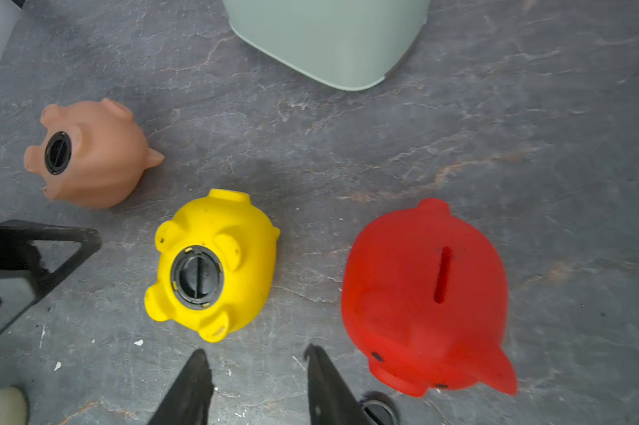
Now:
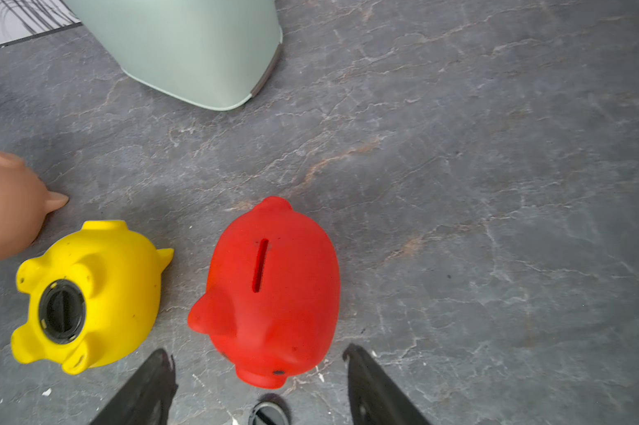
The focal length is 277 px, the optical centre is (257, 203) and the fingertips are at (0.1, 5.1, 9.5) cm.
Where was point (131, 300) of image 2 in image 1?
[261, 277]
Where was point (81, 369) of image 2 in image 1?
[219, 339]
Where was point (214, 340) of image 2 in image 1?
[367, 338]
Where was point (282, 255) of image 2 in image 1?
[467, 268]
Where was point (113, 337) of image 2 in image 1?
[243, 311]
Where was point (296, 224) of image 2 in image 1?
[469, 234]
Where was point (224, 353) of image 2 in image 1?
[374, 353]
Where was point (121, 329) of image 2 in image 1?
[250, 304]
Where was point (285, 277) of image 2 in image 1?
[467, 291]
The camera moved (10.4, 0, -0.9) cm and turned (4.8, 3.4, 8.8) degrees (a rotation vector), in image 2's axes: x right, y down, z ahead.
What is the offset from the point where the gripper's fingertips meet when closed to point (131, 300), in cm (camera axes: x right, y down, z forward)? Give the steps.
Match in image 1: (261, 277)
Lens distortion: small
Without the rotation = (261, 277) rotated by (-4.8, -3.4, -8.8) degrees = (258, 302)
Parallax in x = 258 - 131 = 127 px
Pixels from centre = 258 - 257 = 1 px
Depth = (focal length × move right - pixels from centre × move ahead) / parallax = (277 × 10.4 - 1 × (-0.9)) / 127 = (2880.8 - (-0.9)) / 127 = 2881.7 / 127 = 22.7 cm
Right of the camera ≈ -10.3 cm
Down from the camera ≈ 7.4 cm
From the fingertips = (right, down, depth) - fingertips = (-10.3, 7.4, 22.7) - (0.1, 5.1, 9.5) = (-10.4, 2.3, 13.2) cm
Between the fingers? no
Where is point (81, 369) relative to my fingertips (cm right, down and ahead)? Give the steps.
Match in image 1: (219, 339)
Lens distortion: small
Without the rotation = (219, 339) rotated by (-4.8, -3.4, -8.8) degrees = (224, 376)
Parallax in x = 224 - 81 = 143 px
Pixels from centre = 224 - 257 = -33 px
Depth = (focal length × move right - pixels from centre × move ahead) / parallax = (277 × 10.4 - (-33) × (-0.9)) / 143 = (2880.8 - 29.7) / 143 = 2851.1 / 143 = 19.9 cm
Right of the camera ≈ -12.6 cm
Down from the camera ≈ 11.2 cm
From the fingertips = (right, down, depth) - fingertips = (-12.6, 11.2, 19.9) - (0.1, 5.1, 9.5) = (-12.7, 6.1, 10.4) cm
Between the fingers? no
